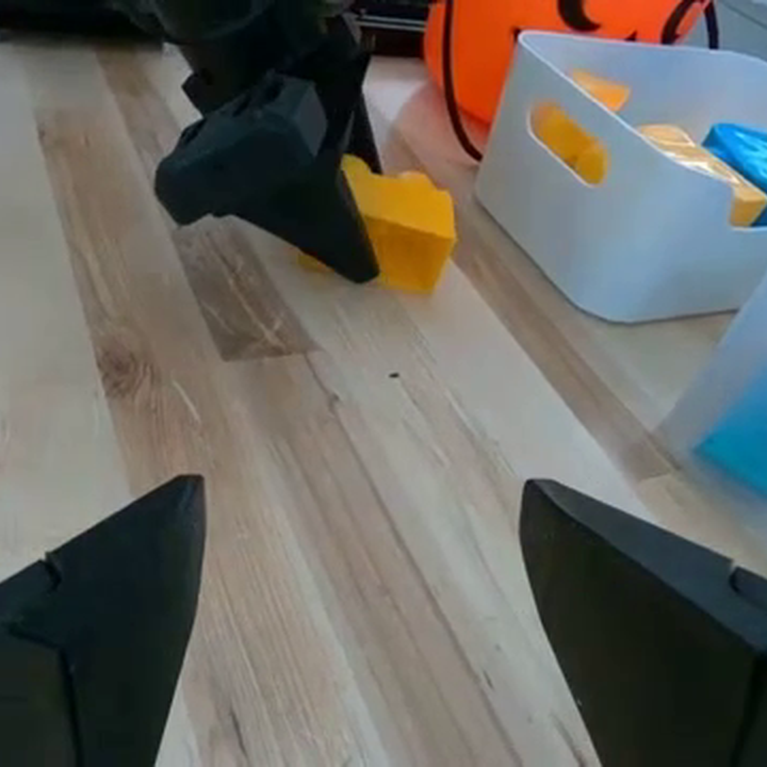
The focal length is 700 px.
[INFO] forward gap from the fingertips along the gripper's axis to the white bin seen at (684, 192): 19.1 centimeters
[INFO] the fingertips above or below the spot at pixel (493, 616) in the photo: above
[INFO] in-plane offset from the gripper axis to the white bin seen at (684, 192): 14.2 centimeters right and 3.2 centimeters up
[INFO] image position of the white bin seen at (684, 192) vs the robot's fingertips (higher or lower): higher
